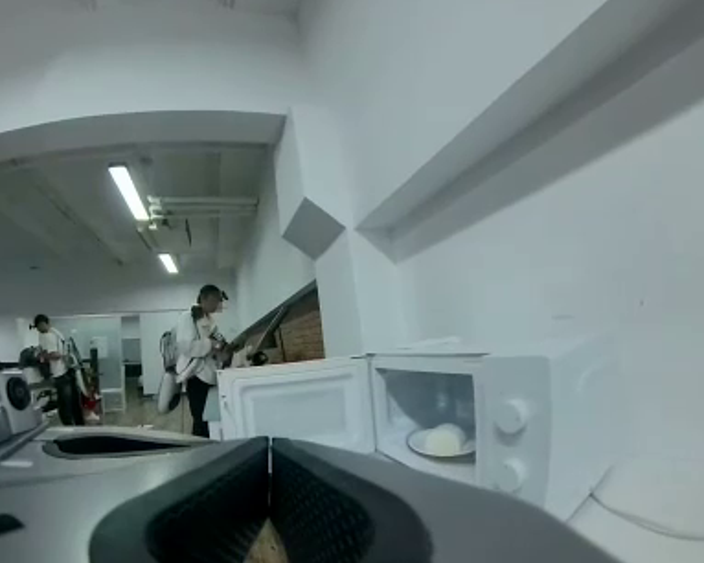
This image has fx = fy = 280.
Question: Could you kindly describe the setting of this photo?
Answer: It is an indoor room with plain white walls.

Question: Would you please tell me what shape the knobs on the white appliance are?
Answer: The knobs are round.

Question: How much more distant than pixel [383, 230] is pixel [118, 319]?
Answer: Roughly 111.6 in.

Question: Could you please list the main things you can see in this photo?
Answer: Microwave, plate, people, ceiling lights, gripper jaws

